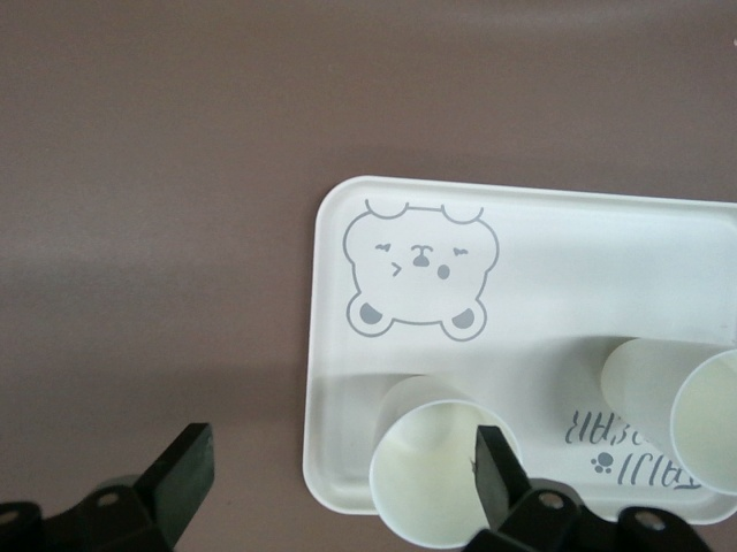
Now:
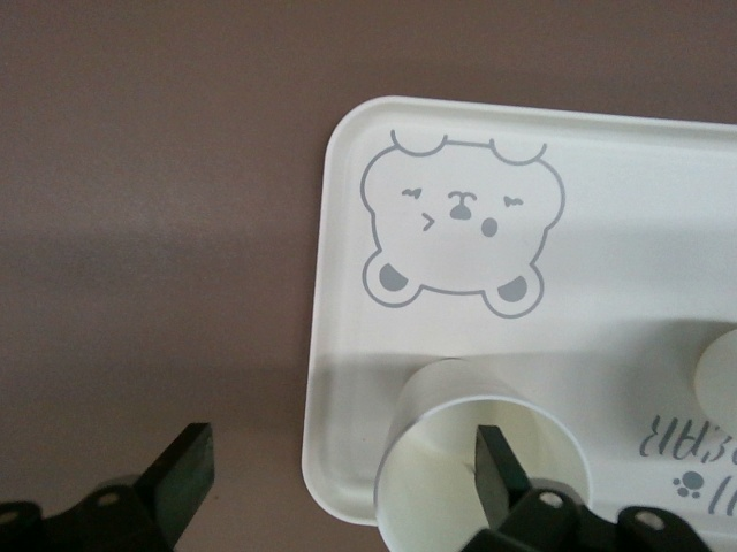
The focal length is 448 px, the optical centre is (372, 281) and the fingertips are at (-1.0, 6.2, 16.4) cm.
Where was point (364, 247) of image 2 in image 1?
[347, 290]
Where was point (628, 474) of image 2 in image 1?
[557, 458]
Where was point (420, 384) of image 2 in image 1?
[395, 397]
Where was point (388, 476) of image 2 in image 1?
[376, 470]
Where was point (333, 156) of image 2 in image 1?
[322, 221]
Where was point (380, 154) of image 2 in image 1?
[357, 218]
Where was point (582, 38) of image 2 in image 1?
[505, 129]
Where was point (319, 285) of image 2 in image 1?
[313, 322]
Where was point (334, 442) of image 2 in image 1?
[328, 448]
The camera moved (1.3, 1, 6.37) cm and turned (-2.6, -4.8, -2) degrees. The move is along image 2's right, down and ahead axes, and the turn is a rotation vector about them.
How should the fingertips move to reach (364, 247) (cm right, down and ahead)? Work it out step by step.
Match in image 1: (347, 290)
Lens distortion: small
Corrected for the turn = (347, 290) rotated by (2.6, 4.8, 2) degrees = (385, 269)
Shift in y = 269 - 247 = 22 px
Pixels from centre = 269 - 281 = -12 px
Depth = (focal length * move down - pixels from centre * move ahead) / shift = (448 * 1 - (-12) * 6.37) / 22 = (448 - (-76.44)) / 22 = 524.44 / 22 = 23.8 cm
Right of the camera = (x - centre x) * depth / focal length = (364 - 372) * 23.8 / 448 = -0.4 cm
Down from the camera = (y - centre y) * depth / focal length = (247 - 281) * 23.8 / 448 = -1.8 cm
Offset = (right, down, depth) - fingertips = (-0.4, -1.8, 23.8) - (-1.0, 6.2, 16.4) = (0.6, -8.0, 7.4) cm
Would closing now pinch that exact spot? no
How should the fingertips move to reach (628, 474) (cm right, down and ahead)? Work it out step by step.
Match in image 1: (557, 458)
Lens distortion: small
Corrected for the turn = (557, 458) rotated by (2.6, 4.8, 2) degrees = (593, 448)
Shift in x = 593 - 628 = -35 px
Pixels from centre = 593 - 372 = 221 px
Depth = (focal length * move right - pixels from centre * move ahead) / shift = (448 * 1.3 - 221 * 6.37) / (-35) = (582.4 - 1407.77) / (-35) = -825.37 / (-35) = 23.6 cm
Right of the camera ≈ 13.6 cm
Down from the camera ≈ 10.4 cm
Offset = (right, down, depth) - fingertips = (13.6, 10.4, 23.6) - (-1.0, 6.2, 16.4) = (14.6, 4.2, 7.2) cm
Would closing now pinch that exact spot? no
